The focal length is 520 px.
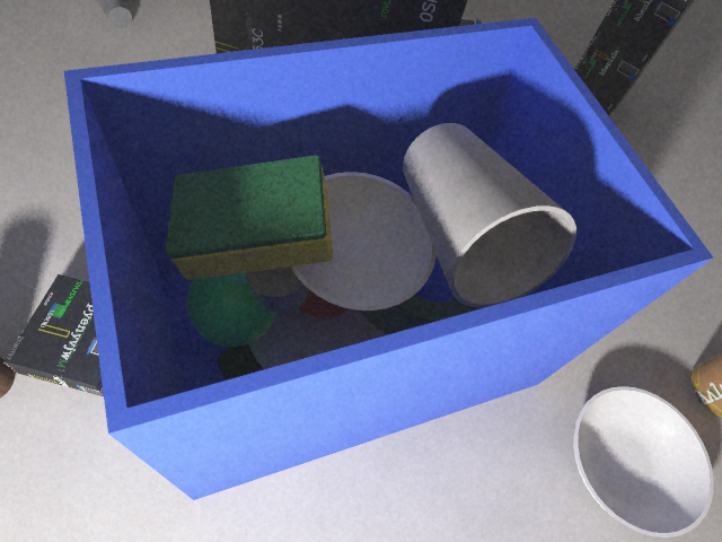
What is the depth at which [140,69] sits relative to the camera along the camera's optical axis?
0.290 meters

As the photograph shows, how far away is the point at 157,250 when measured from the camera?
434 mm

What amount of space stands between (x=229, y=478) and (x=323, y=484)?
3.12 inches

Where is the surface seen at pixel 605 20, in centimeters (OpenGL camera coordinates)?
(26.4, 27.0, -56.6)

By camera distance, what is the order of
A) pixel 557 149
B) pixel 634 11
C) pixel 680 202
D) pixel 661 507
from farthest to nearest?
pixel 680 202, pixel 634 11, pixel 661 507, pixel 557 149

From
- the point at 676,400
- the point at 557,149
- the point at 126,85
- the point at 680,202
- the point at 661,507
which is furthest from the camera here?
the point at 680,202

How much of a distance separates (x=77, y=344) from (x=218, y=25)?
0.290 metres

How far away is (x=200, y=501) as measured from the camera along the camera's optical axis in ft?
1.265

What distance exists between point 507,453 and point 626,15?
46.2cm

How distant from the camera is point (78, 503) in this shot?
37.5cm

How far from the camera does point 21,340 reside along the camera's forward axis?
399 mm

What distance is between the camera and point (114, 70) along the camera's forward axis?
0.940ft

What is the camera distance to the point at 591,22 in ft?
2.473

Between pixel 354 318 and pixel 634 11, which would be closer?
pixel 354 318

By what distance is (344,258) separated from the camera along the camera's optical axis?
1.150ft

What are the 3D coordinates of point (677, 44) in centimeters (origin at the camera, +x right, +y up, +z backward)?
(45.6, 32.6, -75.4)

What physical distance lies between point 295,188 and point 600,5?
70.9cm

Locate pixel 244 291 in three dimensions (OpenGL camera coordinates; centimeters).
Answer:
(-8.2, -1.5, -36.9)

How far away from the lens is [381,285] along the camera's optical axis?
34.6 centimetres

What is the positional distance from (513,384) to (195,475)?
0.248 m

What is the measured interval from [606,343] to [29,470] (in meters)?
0.493

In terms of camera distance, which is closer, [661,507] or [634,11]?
[661,507]
